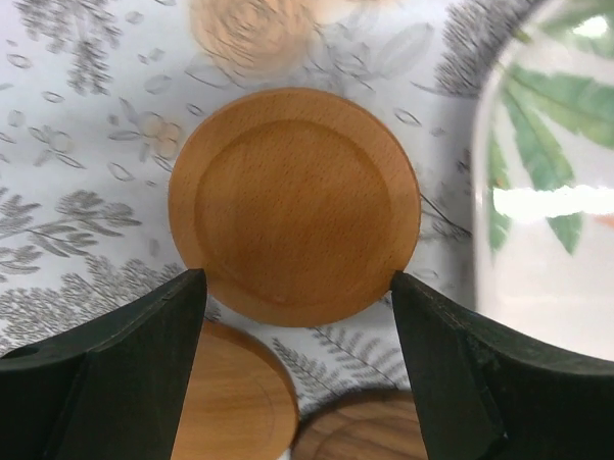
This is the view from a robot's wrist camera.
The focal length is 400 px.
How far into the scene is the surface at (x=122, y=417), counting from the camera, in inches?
3.2in.
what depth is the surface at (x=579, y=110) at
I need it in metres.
0.124m.
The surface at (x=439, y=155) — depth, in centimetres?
13.6cm.
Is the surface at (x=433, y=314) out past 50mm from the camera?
Yes.
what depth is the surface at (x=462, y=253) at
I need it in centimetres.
14.8cm.
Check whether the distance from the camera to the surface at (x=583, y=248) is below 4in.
No.
